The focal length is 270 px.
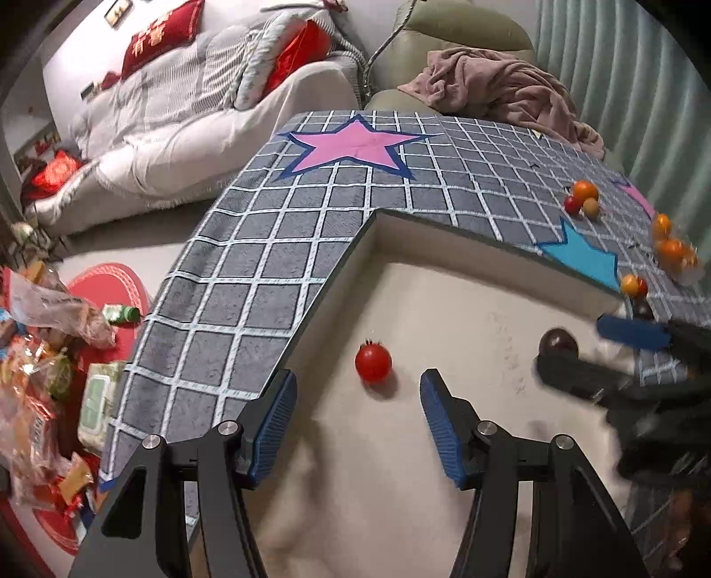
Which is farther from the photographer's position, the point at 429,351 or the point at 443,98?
the point at 443,98

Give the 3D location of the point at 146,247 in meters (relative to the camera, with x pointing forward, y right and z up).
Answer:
(1.069, -1.080, 0.288)

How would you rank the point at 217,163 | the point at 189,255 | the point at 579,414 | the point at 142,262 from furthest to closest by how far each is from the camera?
1. the point at 142,262
2. the point at 217,163
3. the point at 189,255
4. the point at 579,414

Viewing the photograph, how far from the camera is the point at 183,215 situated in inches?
44.47

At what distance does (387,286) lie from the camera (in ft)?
0.60

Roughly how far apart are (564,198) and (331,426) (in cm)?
37.0

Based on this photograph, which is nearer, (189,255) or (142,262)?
(189,255)

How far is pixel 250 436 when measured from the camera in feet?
0.24

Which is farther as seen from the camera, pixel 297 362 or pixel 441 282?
pixel 441 282

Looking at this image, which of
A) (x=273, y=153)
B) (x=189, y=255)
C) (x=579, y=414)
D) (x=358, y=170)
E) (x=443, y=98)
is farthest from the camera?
(x=443, y=98)

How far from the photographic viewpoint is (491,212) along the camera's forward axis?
0.24 meters

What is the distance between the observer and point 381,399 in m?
0.14

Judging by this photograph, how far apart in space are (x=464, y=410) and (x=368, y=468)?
64 millimetres

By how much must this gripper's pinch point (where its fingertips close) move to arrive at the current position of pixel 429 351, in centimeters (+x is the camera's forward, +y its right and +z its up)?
(2.4, 4.2, 0.7)

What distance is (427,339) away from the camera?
0.523ft

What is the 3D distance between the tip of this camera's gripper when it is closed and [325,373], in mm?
26

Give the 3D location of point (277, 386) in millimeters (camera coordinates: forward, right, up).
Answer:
(101, -32, -32)

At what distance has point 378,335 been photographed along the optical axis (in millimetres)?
163

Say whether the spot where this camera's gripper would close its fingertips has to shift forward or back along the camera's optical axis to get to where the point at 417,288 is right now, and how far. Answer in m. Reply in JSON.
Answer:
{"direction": "forward", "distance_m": 0.051}

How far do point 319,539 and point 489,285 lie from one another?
0.19 metres

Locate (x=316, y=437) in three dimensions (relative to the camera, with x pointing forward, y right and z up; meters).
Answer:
(0.129, -0.022, -0.069)

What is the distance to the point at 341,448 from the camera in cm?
12.5

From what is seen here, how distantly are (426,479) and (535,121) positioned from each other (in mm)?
983

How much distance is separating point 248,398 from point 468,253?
0.17 m

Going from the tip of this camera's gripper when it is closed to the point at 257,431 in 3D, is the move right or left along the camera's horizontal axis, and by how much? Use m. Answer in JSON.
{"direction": "left", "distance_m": 0.031}

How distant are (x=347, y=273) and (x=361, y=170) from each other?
178mm

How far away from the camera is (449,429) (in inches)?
3.11
